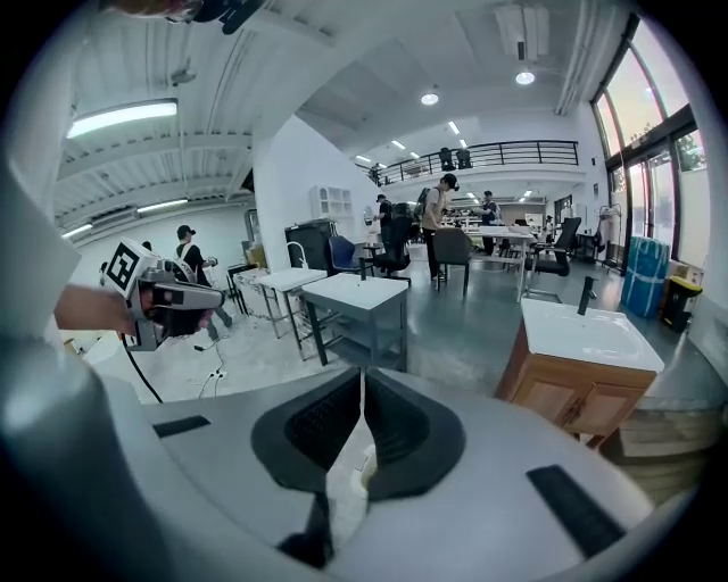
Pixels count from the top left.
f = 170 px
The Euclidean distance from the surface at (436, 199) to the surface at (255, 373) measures 2.92m.
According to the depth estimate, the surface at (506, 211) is 4.53m from the camera.
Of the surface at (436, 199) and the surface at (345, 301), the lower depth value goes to the surface at (345, 301).
